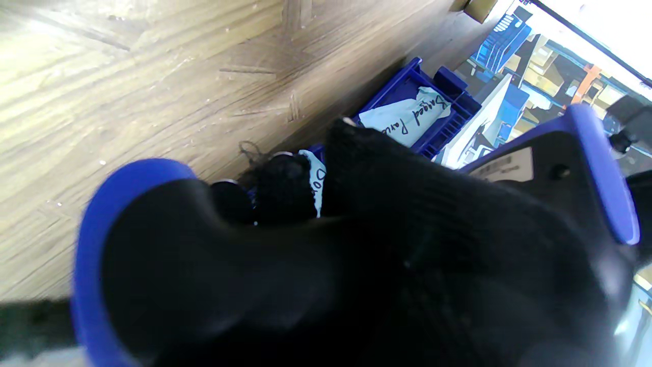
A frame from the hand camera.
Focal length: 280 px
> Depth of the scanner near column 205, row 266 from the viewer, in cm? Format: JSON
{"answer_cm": 6.2}
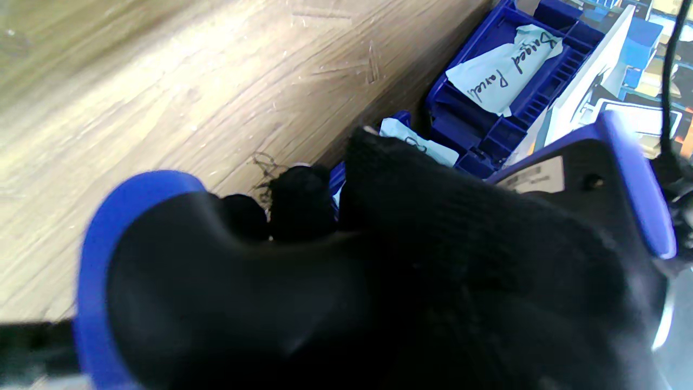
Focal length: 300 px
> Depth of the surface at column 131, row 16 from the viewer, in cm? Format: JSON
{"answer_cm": 12.2}
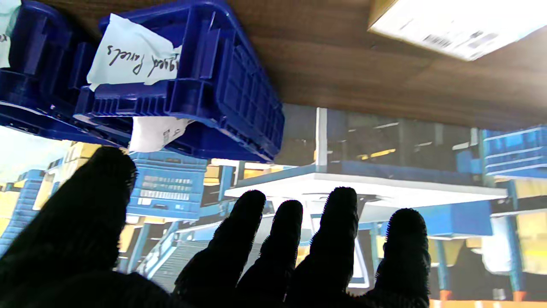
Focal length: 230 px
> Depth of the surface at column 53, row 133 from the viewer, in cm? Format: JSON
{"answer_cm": 52.0}
